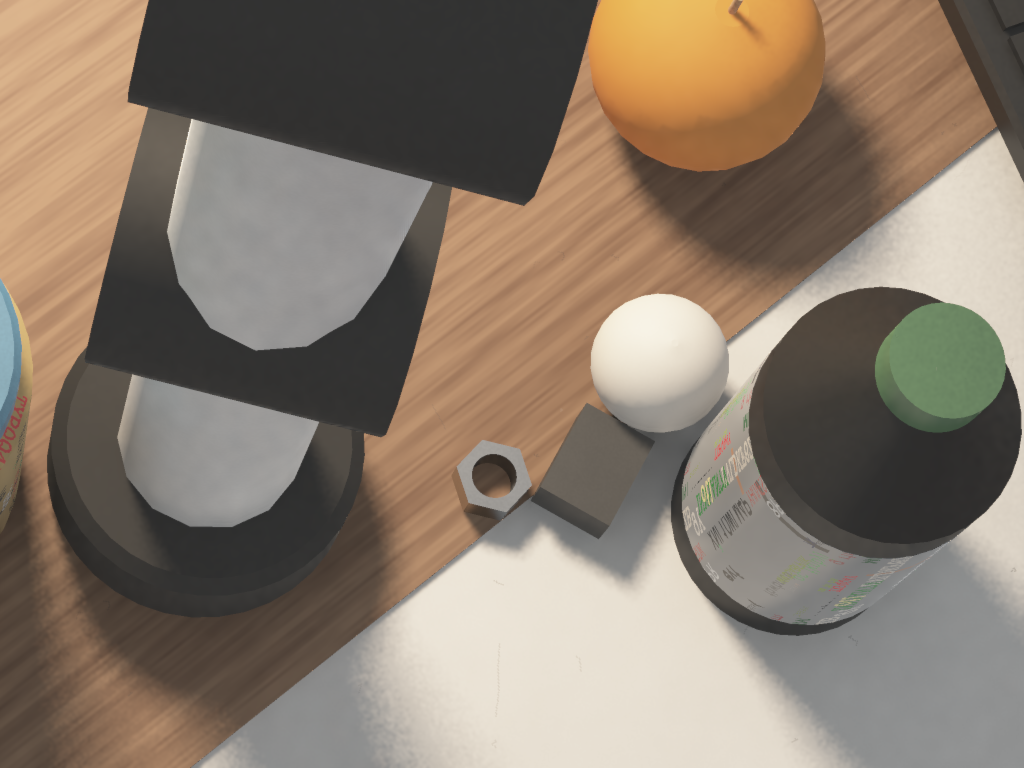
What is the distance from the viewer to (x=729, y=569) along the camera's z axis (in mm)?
965

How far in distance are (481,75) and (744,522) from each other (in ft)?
1.25

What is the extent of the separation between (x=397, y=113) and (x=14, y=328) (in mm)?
312

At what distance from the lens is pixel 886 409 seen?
86.7 centimetres

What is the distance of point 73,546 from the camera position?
958 millimetres

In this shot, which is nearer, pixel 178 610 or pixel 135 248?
pixel 135 248

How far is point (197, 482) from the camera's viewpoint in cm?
89.6

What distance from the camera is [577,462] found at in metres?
0.98

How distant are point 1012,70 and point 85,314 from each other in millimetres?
289

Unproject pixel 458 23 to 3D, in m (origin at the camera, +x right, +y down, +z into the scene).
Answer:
(-0.009, -0.059, 0.566)

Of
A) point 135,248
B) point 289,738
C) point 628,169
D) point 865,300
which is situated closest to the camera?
point 135,248

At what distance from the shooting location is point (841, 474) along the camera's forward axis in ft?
2.89

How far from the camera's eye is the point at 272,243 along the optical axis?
68.8cm

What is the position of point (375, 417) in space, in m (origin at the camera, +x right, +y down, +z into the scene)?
(-0.031, 0.008, 0.789)

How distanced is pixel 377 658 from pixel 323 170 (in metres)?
0.36

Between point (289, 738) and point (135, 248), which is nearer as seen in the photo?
point (135, 248)

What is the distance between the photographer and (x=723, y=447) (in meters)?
0.94

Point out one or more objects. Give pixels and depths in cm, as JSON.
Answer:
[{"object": "nut", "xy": [503, 460], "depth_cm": 98.7}, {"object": "bottle", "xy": [847, 460], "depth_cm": 87.9}]
